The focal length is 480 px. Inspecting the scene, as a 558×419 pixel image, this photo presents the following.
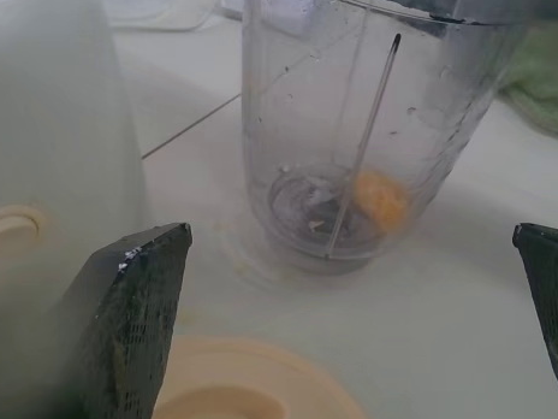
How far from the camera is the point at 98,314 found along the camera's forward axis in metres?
0.06

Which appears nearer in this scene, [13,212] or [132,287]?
[132,287]

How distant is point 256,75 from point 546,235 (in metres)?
0.14

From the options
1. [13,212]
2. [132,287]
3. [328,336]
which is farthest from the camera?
[328,336]

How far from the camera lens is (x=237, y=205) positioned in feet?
0.99

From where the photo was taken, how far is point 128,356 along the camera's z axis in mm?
68

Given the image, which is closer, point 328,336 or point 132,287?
point 132,287

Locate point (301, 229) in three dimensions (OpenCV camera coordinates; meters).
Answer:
(0.012, 0.011, 0.250)

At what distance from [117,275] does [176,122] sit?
0.30m

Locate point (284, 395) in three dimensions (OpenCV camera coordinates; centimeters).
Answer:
(0.2, 7.4, 18.8)

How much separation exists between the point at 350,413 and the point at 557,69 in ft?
1.45

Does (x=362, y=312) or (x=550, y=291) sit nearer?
(x=550, y=291)

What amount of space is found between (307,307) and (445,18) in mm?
154

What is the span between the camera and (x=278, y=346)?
22.6 cm

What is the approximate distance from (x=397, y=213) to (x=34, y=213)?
0.537ft

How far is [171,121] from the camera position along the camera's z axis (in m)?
0.36

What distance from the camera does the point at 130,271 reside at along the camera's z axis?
0.07 meters

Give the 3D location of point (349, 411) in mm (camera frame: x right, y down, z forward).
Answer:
(27, 79, 183)

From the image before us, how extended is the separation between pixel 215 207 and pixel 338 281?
0.292ft

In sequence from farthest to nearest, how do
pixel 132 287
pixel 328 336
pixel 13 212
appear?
pixel 328 336 → pixel 13 212 → pixel 132 287

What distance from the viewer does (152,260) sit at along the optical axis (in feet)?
0.26

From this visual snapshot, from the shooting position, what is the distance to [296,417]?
0.18 meters

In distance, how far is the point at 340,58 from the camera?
0.568ft
